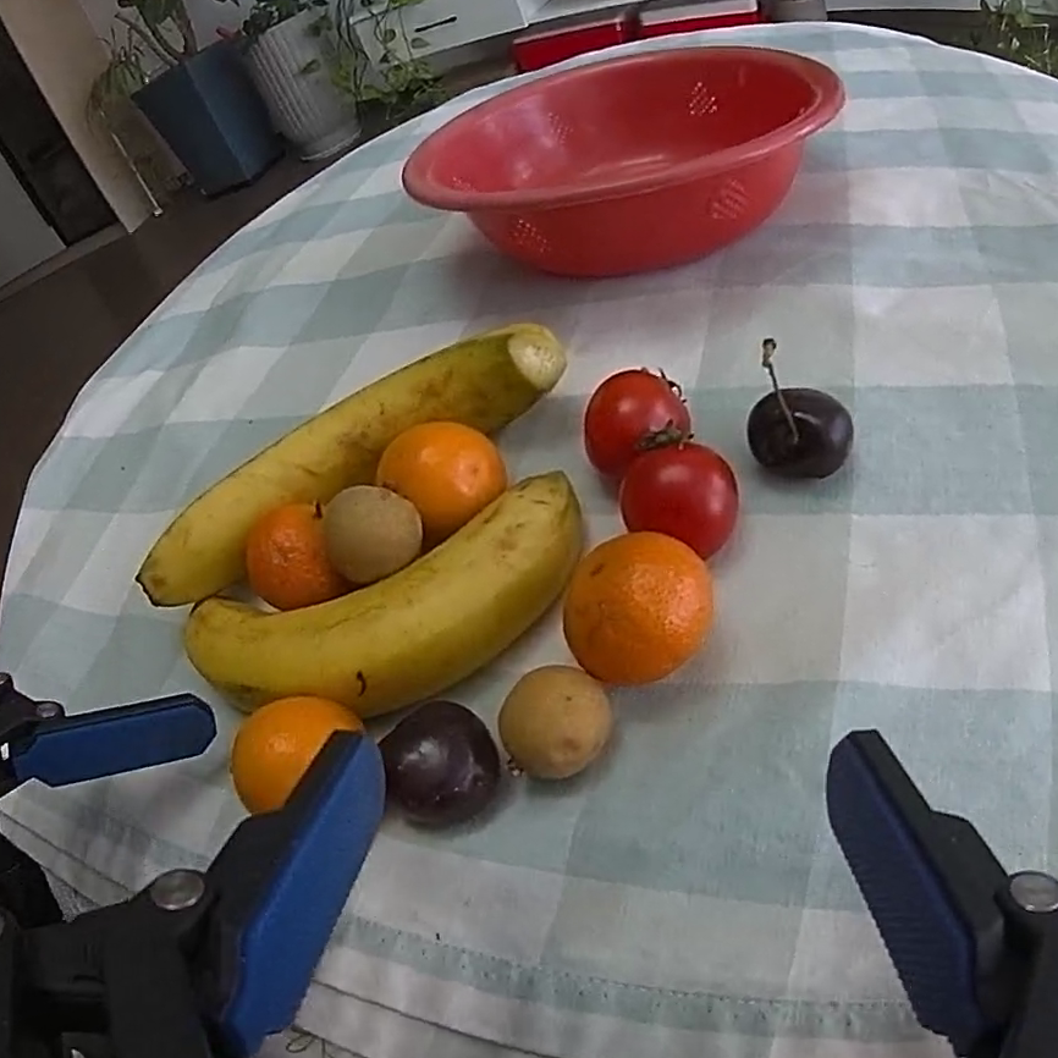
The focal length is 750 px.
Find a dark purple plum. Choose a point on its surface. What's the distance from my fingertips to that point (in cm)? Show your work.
Where the fingertips would meet: pixel (605, 751), depth ≈ 12.9 cm
Dark purple plum: pixel (441, 759), depth ≈ 16.0 cm
Ahead = object depth − fingertip depth = 16.0 − 12.9 = 3.1 cm
Right of the fingertips ≈ -3.6 cm
Down from the fingertips ≈ 1.1 cm
Distance = √(ahead² + right² + down²) = √(3.1² + (-3.6)² + 1.1²) = 4.9 cm
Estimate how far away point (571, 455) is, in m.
0.237
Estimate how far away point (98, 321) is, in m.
1.920
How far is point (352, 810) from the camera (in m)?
0.102
